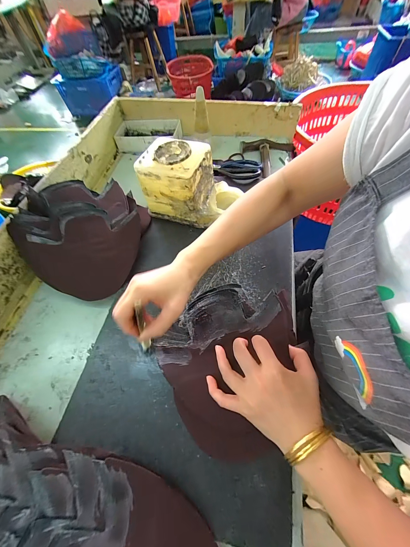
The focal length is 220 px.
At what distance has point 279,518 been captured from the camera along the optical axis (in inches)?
9.28

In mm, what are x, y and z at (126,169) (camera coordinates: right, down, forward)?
(-229, -304, 645)

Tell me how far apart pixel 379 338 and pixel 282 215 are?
0.199 meters

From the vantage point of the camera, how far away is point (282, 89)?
2.069 m

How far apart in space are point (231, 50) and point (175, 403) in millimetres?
2700

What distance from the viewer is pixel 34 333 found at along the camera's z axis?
15.65 inches

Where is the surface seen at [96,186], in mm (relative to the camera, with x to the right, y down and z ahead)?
(-300, -241, 607)

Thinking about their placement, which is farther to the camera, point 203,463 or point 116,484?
point 203,463

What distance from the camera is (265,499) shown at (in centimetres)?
24.3

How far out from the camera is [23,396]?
13.51 inches

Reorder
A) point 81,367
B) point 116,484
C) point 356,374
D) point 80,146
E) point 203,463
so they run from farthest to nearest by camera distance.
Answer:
point 80,146 > point 81,367 > point 203,463 > point 116,484 > point 356,374

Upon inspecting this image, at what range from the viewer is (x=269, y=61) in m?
1.957

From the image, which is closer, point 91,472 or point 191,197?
point 91,472

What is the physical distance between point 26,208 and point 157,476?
0.491 metres

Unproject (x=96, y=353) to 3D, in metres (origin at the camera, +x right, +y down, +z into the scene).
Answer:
(-0.168, 0.124, 0.341)

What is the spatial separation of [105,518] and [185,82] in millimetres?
2775

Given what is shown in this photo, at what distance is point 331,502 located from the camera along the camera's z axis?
0.652 ft

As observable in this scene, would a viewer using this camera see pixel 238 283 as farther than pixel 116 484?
Yes

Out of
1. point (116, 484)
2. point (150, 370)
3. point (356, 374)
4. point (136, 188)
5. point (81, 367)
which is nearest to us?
point (356, 374)

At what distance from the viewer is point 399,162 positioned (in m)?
0.183

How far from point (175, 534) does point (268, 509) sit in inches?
4.01

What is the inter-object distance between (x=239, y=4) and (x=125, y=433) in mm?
3010

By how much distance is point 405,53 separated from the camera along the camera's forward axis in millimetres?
1693
